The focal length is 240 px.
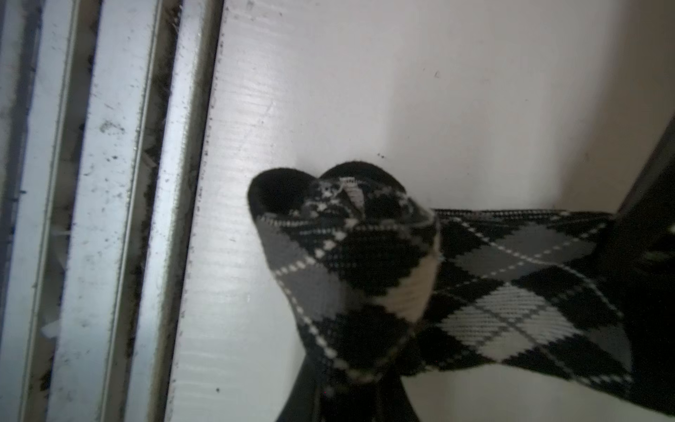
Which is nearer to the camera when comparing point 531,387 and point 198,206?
point 198,206

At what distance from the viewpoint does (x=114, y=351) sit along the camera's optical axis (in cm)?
10.1

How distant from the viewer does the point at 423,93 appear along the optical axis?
114 mm

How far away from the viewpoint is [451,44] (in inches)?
4.53

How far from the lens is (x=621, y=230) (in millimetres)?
91

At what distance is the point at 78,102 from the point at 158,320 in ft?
0.30

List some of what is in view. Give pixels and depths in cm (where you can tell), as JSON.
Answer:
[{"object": "argyle sock", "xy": [347, 262]}, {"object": "metal rails", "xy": [109, 218], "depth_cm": 9.8}]

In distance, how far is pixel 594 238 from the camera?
0.350 ft

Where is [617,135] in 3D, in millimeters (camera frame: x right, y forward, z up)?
(147, 128, 35)

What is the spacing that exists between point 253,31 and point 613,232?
0.17m

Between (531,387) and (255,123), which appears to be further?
(531,387)

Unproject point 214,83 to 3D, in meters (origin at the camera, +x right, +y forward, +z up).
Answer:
(-0.058, 0.103, 0.049)

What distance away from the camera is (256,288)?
10.8 centimetres

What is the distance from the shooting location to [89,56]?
0.316 feet

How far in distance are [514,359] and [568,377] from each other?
2.3cm

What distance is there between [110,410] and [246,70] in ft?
0.49

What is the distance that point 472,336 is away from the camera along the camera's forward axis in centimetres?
10.5
